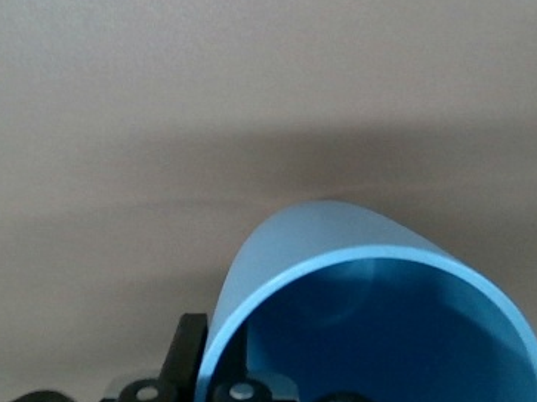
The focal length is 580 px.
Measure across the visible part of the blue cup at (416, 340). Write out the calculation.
True size ≈ 7.7 cm
Opposite edges: (209, 339), (536, 341)
Size in pixels = √((536 − 209)² + (341 − 339)²) = 327 px
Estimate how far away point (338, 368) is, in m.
0.22
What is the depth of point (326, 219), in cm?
19.4
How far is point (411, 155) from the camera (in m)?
0.26
